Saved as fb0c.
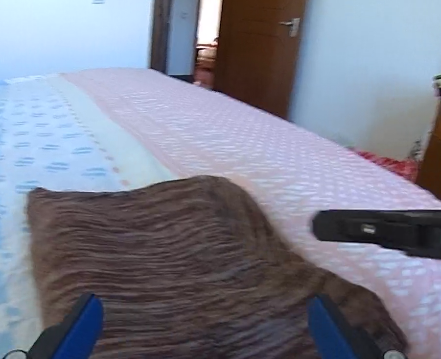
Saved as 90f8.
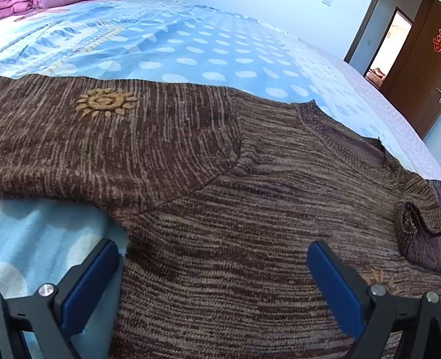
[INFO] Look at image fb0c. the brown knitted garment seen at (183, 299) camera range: 185 mm
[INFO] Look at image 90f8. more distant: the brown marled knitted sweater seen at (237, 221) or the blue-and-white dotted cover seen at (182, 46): The blue-and-white dotted cover
